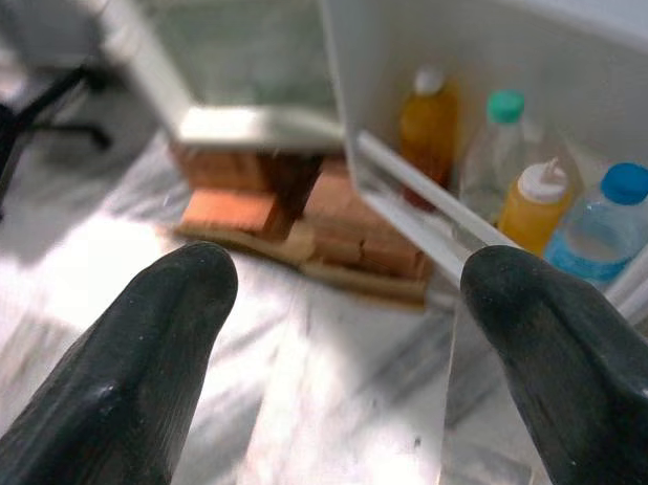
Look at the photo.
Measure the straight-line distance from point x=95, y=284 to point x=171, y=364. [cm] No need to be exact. 109 centimetres
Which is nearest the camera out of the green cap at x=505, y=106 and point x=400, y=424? the green cap at x=505, y=106
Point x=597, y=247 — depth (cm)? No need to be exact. 37 centimetres
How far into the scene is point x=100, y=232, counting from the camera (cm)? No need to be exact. 110 centimetres
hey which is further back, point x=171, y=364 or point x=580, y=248 point x=580, y=248
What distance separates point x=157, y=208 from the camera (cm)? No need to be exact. 110 centimetres
